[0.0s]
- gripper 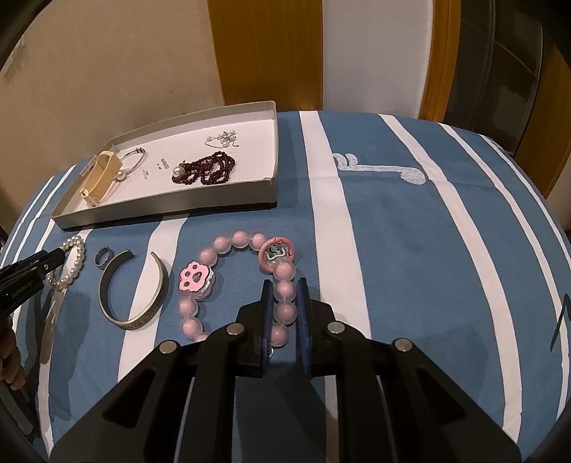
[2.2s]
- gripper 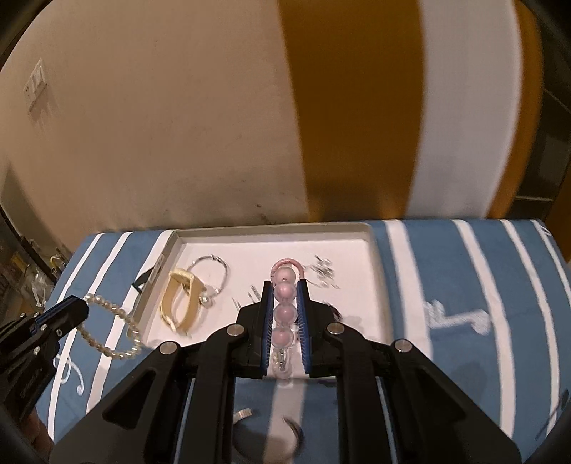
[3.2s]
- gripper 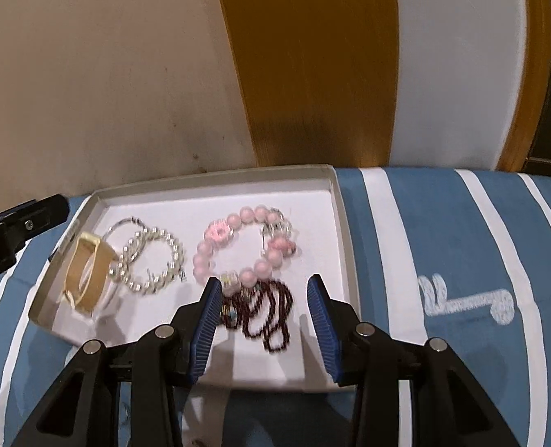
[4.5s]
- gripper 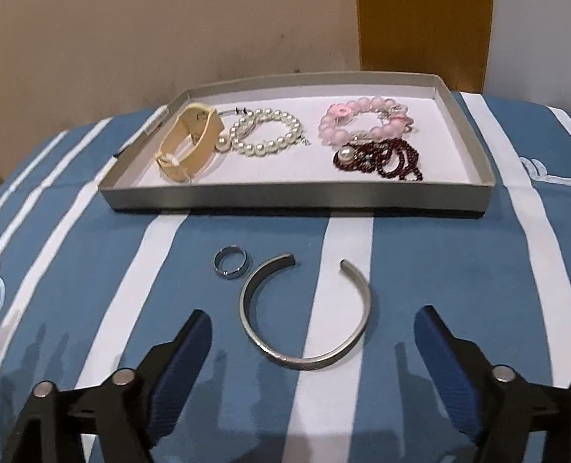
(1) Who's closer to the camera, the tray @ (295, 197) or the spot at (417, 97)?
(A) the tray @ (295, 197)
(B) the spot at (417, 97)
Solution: A
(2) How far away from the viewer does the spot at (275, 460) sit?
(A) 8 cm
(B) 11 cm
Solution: B
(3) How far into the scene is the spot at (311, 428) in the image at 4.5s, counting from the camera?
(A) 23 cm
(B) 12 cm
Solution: B
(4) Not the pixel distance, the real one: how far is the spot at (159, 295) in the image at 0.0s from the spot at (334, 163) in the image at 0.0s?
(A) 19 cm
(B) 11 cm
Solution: A
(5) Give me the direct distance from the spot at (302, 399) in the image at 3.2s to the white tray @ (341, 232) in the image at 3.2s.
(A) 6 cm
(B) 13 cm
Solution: B
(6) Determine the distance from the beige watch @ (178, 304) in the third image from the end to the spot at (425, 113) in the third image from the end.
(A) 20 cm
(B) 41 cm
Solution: B
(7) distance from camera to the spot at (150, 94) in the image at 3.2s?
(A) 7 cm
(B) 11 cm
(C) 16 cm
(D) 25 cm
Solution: D
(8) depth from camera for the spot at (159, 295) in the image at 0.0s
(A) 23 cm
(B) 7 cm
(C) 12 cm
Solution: C
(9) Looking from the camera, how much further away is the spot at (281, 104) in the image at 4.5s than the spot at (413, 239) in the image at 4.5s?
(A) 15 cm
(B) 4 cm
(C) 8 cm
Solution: A
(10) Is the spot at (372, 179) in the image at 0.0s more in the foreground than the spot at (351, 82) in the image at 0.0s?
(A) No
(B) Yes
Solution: B
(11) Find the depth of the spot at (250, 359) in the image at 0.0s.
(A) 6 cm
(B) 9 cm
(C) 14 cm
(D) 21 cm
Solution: A
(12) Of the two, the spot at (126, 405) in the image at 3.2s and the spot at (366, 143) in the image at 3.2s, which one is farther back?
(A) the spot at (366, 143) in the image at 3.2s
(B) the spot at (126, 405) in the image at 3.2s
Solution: A
